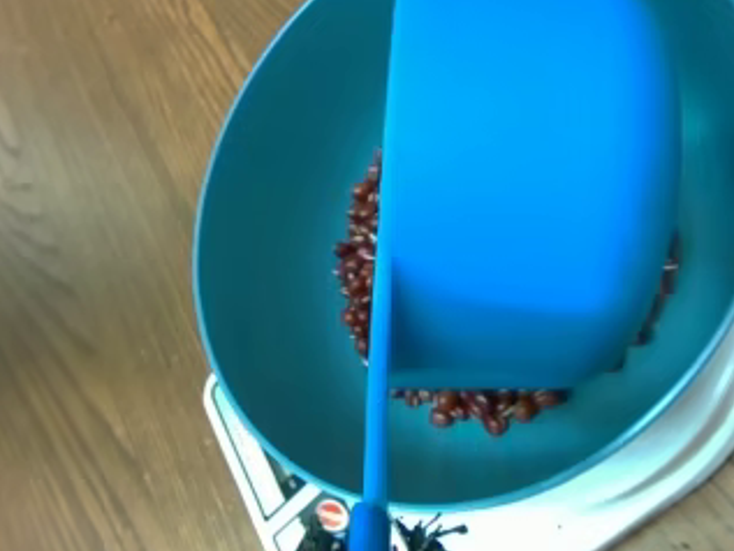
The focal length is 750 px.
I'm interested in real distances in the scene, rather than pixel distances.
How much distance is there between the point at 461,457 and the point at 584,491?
0.122 ft

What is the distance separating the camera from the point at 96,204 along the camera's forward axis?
0.449 m

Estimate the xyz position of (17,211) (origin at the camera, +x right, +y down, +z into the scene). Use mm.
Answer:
(-226, -41, 495)

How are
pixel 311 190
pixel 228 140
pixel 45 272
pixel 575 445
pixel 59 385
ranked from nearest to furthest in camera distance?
pixel 575 445, pixel 228 140, pixel 311 190, pixel 59 385, pixel 45 272

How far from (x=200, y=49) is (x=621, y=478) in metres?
0.338

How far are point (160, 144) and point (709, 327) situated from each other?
0.329 m

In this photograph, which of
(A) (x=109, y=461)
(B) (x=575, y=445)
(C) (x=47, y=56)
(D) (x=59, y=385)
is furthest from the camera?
(C) (x=47, y=56)

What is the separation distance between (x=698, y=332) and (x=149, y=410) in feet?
0.900

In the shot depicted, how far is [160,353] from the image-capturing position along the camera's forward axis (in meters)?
0.386

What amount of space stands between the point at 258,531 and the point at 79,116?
0.979 ft

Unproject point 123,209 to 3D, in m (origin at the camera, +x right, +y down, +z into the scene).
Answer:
(-0.138, -0.037, 0.434)

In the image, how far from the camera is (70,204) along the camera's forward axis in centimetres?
46.4

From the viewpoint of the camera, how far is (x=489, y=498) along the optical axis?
0.546ft

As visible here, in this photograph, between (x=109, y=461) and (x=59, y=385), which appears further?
(x=59, y=385)

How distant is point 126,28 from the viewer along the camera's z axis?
0.483m

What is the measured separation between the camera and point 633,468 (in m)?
0.209

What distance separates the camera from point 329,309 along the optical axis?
268mm

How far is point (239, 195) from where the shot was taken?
25.1 centimetres

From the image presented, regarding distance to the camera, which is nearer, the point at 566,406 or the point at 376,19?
the point at 566,406

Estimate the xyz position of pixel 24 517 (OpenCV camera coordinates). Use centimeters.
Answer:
(-18.7, 13.2, 41.0)

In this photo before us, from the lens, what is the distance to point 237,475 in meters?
0.320

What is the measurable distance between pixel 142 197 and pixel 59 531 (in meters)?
0.184

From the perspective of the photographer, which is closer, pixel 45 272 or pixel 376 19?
pixel 376 19
